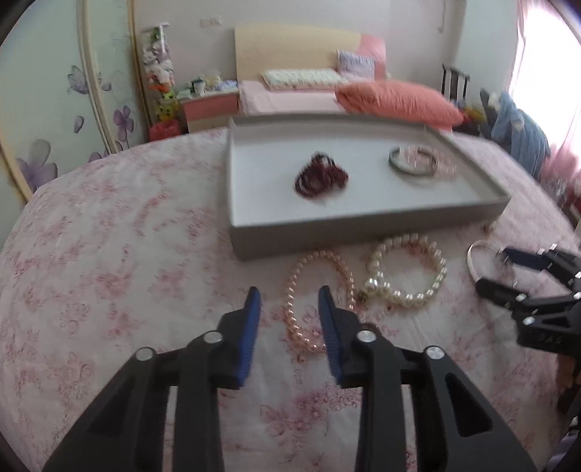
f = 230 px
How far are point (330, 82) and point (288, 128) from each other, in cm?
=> 160.6
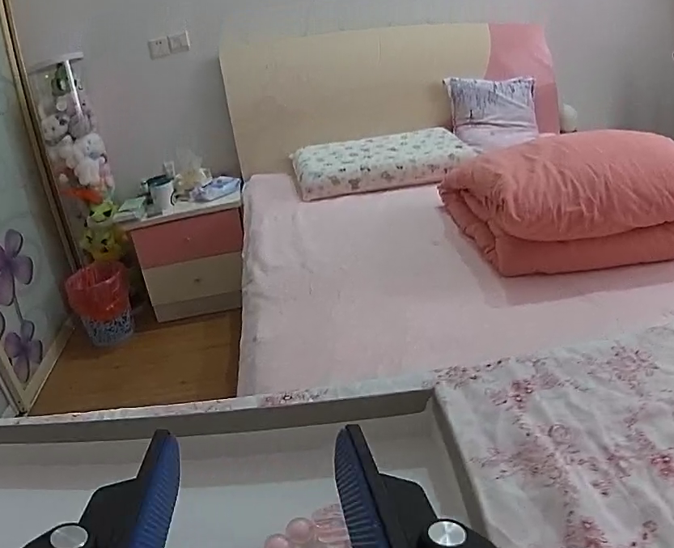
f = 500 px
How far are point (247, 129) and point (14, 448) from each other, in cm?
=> 186.6
